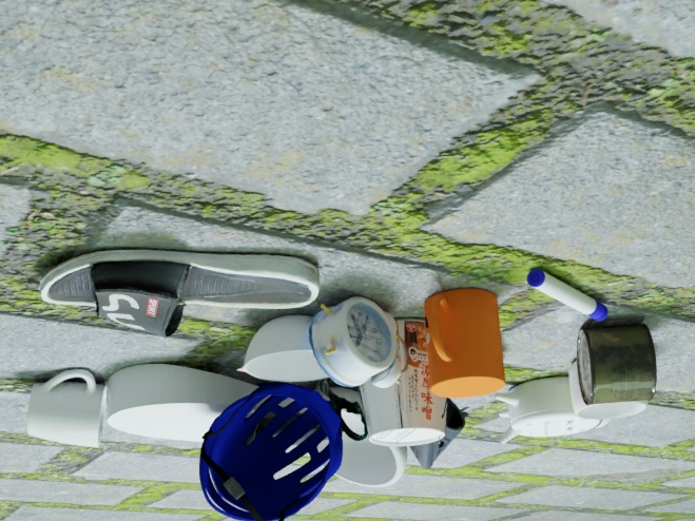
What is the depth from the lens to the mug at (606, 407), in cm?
124.6
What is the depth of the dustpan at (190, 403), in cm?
127.6
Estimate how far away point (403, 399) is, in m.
1.048
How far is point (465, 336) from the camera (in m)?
0.961
